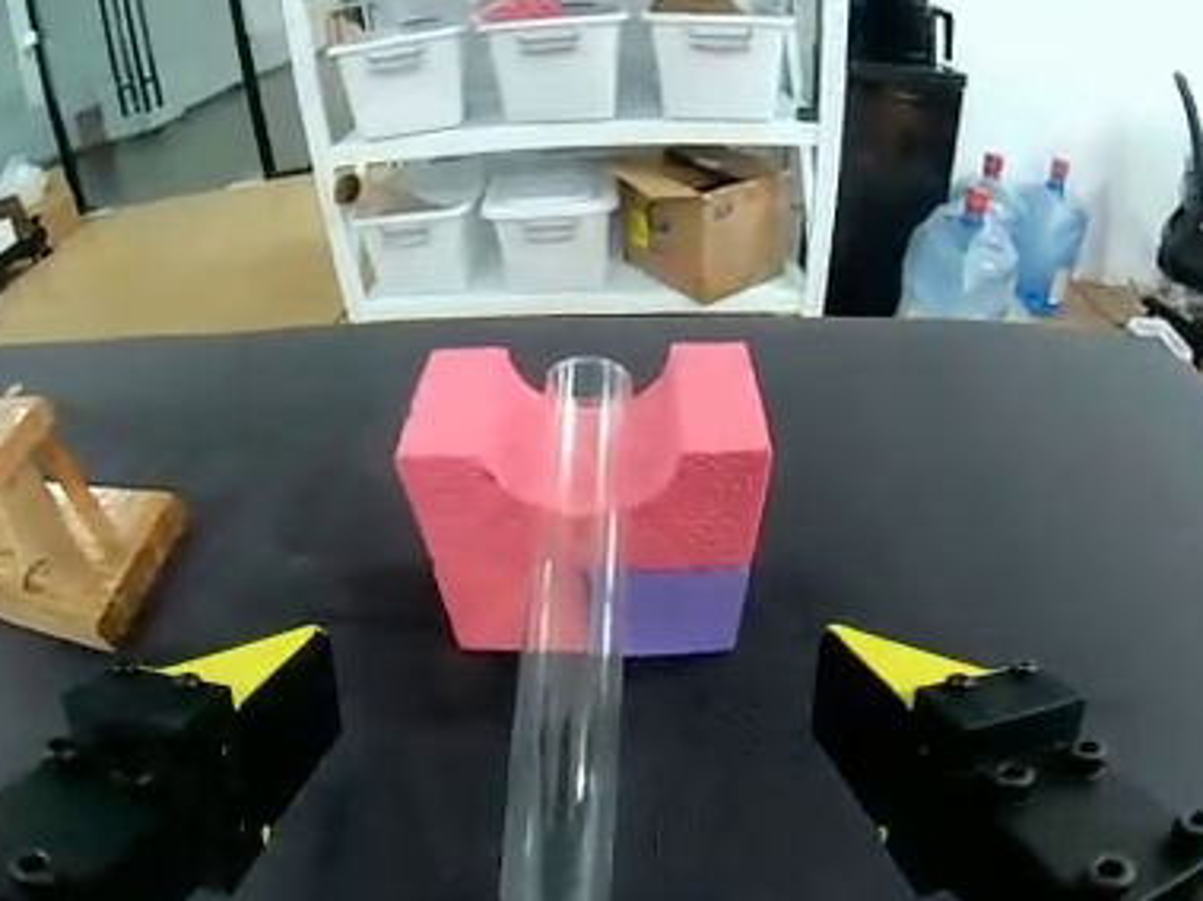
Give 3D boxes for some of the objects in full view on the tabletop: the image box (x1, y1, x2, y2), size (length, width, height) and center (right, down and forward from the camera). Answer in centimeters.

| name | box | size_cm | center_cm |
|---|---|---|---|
| purple foam block | [625, 568, 749, 657] | [3.1, 0.4, 3.7] | [2.2, 4.6, 17.7] |

